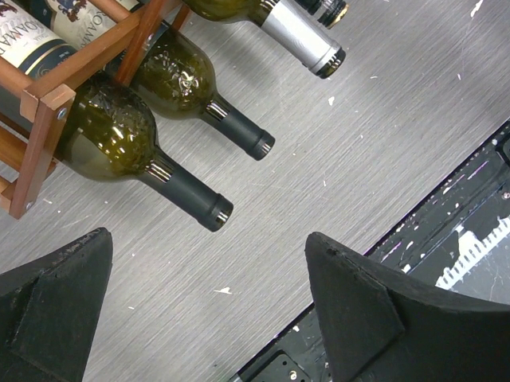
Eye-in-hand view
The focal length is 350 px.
If this picture were rotated 180 degrees, would the wine bottle at <108, 149> end up to the left or right of the green bottle at <282, 20>?
Right.
Suppose a tracker confused the two and placed the green bottle at <282, 20> at the wine bottle at <108, 149>'s location. In the image, is its error toward the left or right?
Left.
With y measured downward from the top of the image, whose center has the higher y number, the green bottle at <282, 20> or the wine bottle at <108, 149>?
The wine bottle.
